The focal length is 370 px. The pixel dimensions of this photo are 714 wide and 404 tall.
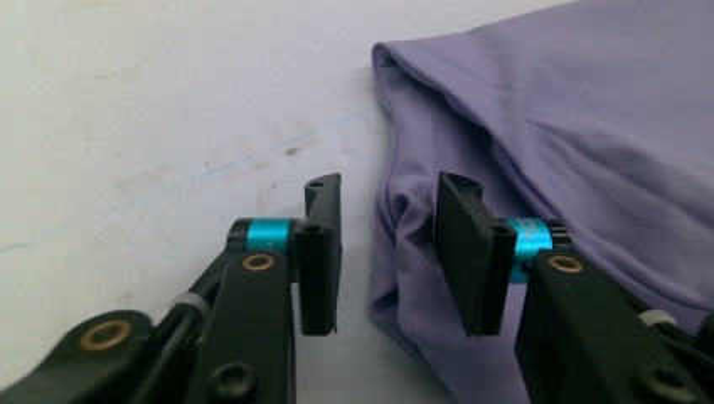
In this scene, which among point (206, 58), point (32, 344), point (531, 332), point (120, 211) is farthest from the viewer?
point (206, 58)

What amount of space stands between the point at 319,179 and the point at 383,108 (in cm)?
5.6

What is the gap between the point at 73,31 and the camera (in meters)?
0.154

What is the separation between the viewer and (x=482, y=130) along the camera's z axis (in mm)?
132

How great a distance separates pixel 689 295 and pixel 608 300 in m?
0.060

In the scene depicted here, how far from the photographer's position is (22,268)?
10.2 centimetres

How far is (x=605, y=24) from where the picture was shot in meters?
0.177

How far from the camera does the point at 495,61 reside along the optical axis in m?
0.152

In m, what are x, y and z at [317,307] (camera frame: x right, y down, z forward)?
(-0.009, 0.023, 0.078)

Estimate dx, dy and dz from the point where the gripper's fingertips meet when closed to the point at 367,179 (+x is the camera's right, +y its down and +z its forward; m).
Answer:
(-0.006, -0.015, 0.011)

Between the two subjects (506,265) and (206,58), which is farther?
(206,58)

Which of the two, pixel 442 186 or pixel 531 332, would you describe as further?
pixel 442 186

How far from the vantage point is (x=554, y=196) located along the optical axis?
0.111 meters

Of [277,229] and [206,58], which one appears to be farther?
[206,58]

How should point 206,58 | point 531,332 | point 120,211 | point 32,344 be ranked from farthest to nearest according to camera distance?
point 206,58
point 120,211
point 32,344
point 531,332

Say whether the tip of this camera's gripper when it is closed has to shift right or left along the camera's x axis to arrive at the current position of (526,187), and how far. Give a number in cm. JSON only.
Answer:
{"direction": "right", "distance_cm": 4.3}

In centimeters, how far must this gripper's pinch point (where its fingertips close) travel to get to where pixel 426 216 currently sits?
1.5

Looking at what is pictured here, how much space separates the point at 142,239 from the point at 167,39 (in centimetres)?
9.5

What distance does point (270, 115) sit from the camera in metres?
0.138

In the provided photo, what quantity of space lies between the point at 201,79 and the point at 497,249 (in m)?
0.129

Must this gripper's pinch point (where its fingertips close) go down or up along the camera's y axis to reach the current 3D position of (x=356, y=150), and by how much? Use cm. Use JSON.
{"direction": "up", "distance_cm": 2.6}

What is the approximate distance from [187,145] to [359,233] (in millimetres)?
69

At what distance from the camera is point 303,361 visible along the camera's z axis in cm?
9.6

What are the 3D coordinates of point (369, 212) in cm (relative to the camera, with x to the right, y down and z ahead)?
(0.4, 0.3, 11.3)

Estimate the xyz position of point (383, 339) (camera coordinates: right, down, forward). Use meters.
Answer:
(0.007, 0.038, 0.100)

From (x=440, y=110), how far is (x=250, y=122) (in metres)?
0.071

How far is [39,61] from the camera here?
0.472ft
